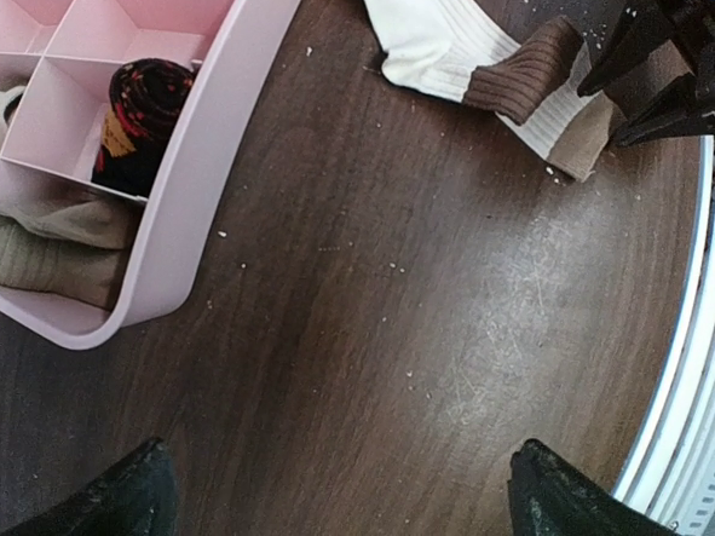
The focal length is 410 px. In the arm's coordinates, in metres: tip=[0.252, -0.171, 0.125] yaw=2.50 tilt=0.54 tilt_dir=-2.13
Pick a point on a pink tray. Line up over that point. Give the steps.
Pink tray: pixel (50, 22)
Where the gripper would land: (353, 382)
Error right in the image ~ -0.229 m
Error up in the image ~ 0.247 m
Image right, in the arm's axes = (cos(yaw), sin(yaw)) = (cos(2.50), sin(2.50)) = (-0.801, 0.598)
Image up, in the arm's axes = (-sin(yaw), cos(yaw)) = (-0.598, -0.801)
Move = error right * image right + error up * image up = -0.229 * (-0.801, 0.598) + 0.247 * (-0.598, -0.801) = (0.036, -0.335) m
Target = tip + move = (0.252, -0.171) + (0.036, -0.335) = (0.288, -0.506) m
Length of the move = sqrt(0.036**2 + (-0.335)**2) = 0.337 m
Already lined up (within 0.02 m)? 0.337 >= 0.02, so no
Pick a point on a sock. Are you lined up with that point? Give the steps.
Sock: pixel (447, 51)
Where the gripper would land: (353, 382)
Error right in the image ~ 0.058 m
Error up in the image ~ 0.190 m
Image right, in the arm's axes = (cos(yaw), sin(yaw)) = (cos(2.50), sin(2.50)) = (-0.801, 0.598)
Image up, in the arm's axes = (-sin(yaw), cos(yaw)) = (-0.598, -0.801)
Move = error right * image right + error up * image up = 0.058 * (-0.801, 0.598) + 0.190 * (-0.598, -0.801) = (-0.160, -0.118) m
Target = tip + move = (0.252, -0.171) + (-0.160, -0.118) = (0.092, -0.289) m
Length of the move = sqrt((-0.160)**2 + (-0.118)**2) = 0.199 m
Lined up (within 0.02 m)? 0.199 >= 0.02, so no
